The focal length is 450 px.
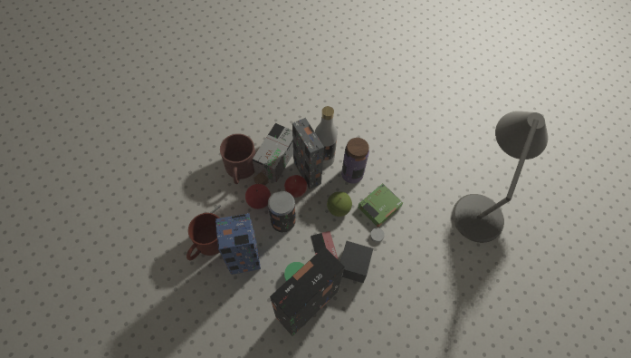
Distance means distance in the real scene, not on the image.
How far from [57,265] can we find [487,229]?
110.3 centimetres

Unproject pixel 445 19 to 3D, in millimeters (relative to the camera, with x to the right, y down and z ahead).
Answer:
(465, -568, 1583)

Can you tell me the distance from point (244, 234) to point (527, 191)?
2.680 feet

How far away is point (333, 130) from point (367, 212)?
0.239 meters

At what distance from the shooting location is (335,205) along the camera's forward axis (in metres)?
1.177

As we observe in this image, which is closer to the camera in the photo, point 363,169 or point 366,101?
point 363,169

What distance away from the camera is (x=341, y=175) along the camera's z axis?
4.183ft

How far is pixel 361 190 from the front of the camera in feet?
4.140

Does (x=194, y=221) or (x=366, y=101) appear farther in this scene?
(x=366, y=101)

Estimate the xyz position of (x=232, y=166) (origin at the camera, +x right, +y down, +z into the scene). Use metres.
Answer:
(-0.221, -0.034, 1.209)

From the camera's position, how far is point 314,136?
1105 millimetres

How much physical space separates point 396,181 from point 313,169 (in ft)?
0.868

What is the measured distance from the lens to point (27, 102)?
4.499ft

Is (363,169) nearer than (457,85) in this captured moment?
Yes

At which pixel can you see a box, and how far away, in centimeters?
(274, 152), 122.0 centimeters

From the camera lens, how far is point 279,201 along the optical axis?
110.7 centimetres

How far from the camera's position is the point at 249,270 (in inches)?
45.05

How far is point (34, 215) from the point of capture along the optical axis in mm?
1209
